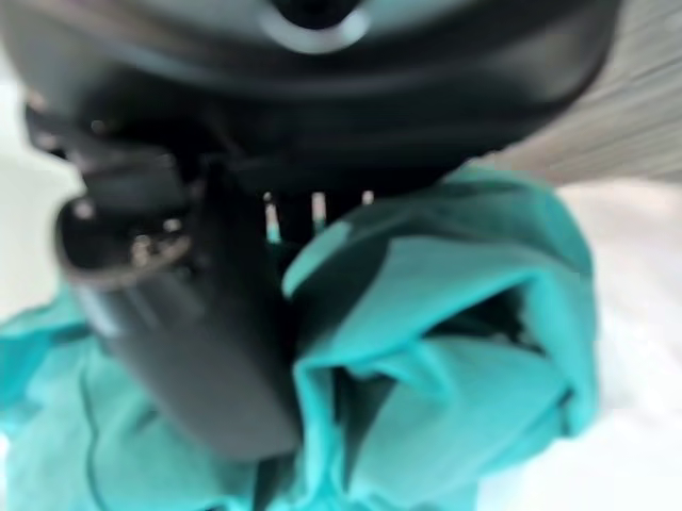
Operator: Could you estimate how far the point at (581, 416) is from the camera?
Robot: 9.1 centimeters.
Operator: Depth to the point at (508, 185), please.
Robot: 9.1 centimeters.
Operator: Measure the point at (508, 185) to the point at (351, 209), straight line.
Robot: 4.5 centimeters.
Operator: Depth order question: does the point at (309, 465) come after the point at (10, 393) going away from the camera? Answer yes or no.
Robot: No.
